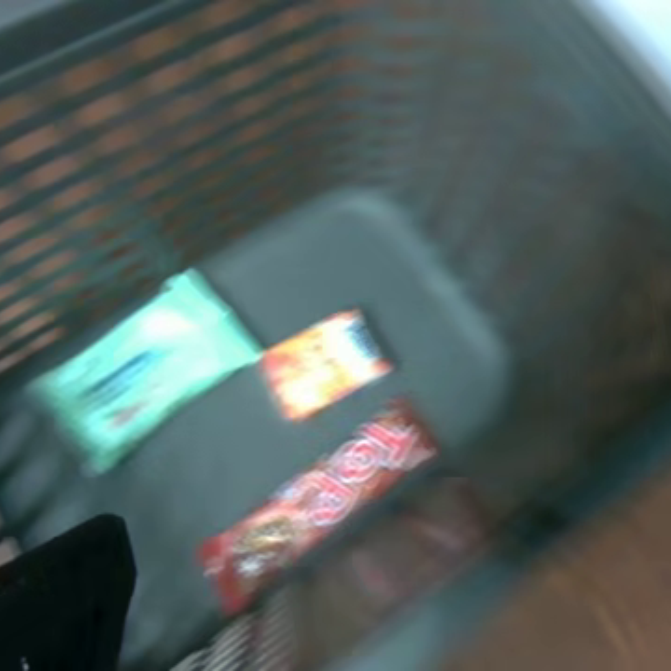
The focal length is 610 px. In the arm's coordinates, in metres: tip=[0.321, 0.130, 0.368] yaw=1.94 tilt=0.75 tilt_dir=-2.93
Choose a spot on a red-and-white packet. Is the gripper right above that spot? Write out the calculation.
Red-and-white packet: at (252, 550)
Spot straight below the gripper: (342, 520)
Offset right in the image ≈ -0.058 m
Offset up in the image ≈ -0.020 m
Image right, in the arm's axes = (cos(yaw), sin(yaw)) = (cos(1.94), sin(1.94)) = (-0.361, 0.933)
Image up, in the arm's axes = (-sin(yaw), cos(yaw)) = (-0.933, -0.361)
Move = offset right * image right + offset up * image up = -0.058 * (-0.361, 0.933) + (-0.020) * (-0.933, -0.361) = (0.040, -0.047) m
Goal = tip + move = (0.321, 0.130) + (0.040, -0.047) = (0.361, 0.083) m
Length of the move = sqrt(0.040^2 + (-0.047)^2) = 0.062 m
Lined up (within 0.02 m)? 0.062 >= 0.02, so no
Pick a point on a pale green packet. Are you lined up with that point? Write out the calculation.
Pale green packet: at (178, 345)
Spot straight below the gripper: (342, 520)
Offset right in the image ≈ -0.120 m
Offset up in the image ≈ 0.117 m
Image right, in the arm's axes = (cos(yaw), sin(yaw)) = (cos(1.94), sin(1.94)) = (-0.361, 0.933)
Image up, in the arm's axes = (-sin(yaw), cos(yaw)) = (-0.933, -0.361)
Move = offset right * image right + offset up * image up = -0.120 * (-0.361, 0.933) + 0.117 * (-0.933, -0.361) = (-0.066, -0.154) m
Goal = tip + move = (0.321, 0.130) + (-0.066, -0.154) = (0.255, -0.024) m
Length of the move = sqrt((-0.066)^2 + (-0.154)^2) = 0.168 m
Lined up (within 0.02 m)? 0.168 >= 0.02, so no
